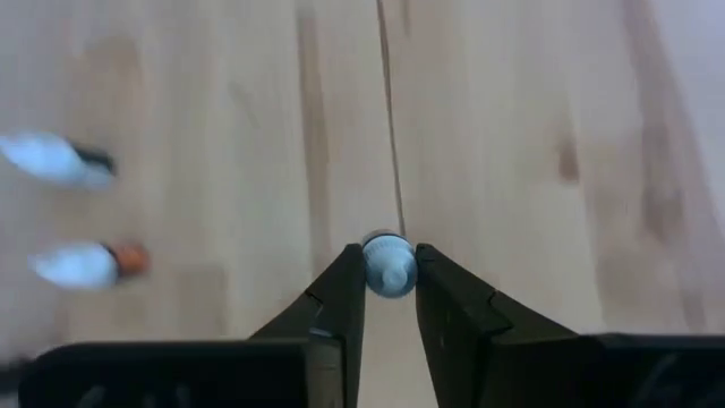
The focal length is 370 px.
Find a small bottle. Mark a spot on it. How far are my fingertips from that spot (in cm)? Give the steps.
Where the fingertips would meet: at (395, 265), depth ≈ 10.9 cm
Small bottle: at (74, 166), depth ≈ 16.9 cm
Ahead = object depth - fingertip depth = 16.9 - 10.9 = 6.0 cm
Right of the fingertips ≈ -14.3 cm
Down from the fingertips ≈ -3.6 cm
Distance = √(ahead² + right² + down²) = √(6.0² + (-14.3)² + (-3.6)²) = 15.9 cm
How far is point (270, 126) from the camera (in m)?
0.19
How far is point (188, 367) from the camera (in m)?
0.04
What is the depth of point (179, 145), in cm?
19.3
